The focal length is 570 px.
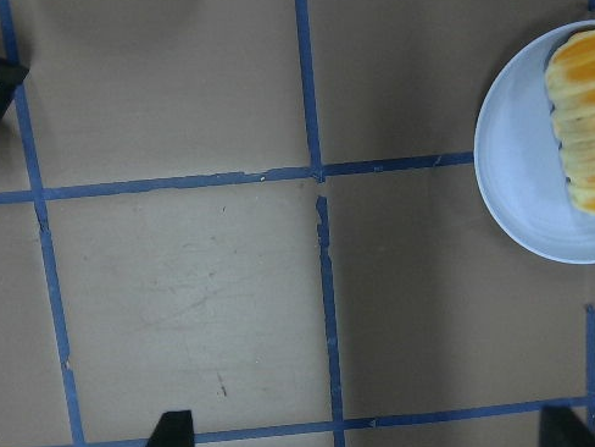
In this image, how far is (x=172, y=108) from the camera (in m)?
0.478

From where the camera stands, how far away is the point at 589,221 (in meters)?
0.493

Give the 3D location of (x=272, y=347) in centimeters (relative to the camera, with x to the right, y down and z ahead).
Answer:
(-2.3, 11.3, 51.7)

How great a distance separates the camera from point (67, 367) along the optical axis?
519mm

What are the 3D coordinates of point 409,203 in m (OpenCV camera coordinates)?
(0.098, -0.018, 0.494)

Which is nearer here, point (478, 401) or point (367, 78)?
point (367, 78)

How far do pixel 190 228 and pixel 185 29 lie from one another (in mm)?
166

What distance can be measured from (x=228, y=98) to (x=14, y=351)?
297mm

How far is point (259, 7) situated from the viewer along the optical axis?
1.520ft

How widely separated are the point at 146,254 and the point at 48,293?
0.095m

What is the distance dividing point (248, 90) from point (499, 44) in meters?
0.215

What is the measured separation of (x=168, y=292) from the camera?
0.507 metres

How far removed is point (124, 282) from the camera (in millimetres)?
505

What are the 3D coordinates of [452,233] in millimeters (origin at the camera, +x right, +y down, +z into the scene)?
(138, 9, 499)

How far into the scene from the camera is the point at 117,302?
0.509 m

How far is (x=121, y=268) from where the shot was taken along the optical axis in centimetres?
50.3

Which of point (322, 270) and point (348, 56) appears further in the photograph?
point (322, 270)

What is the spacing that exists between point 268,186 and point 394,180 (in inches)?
4.31

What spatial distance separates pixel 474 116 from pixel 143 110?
282mm

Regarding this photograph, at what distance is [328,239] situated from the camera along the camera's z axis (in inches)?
19.65
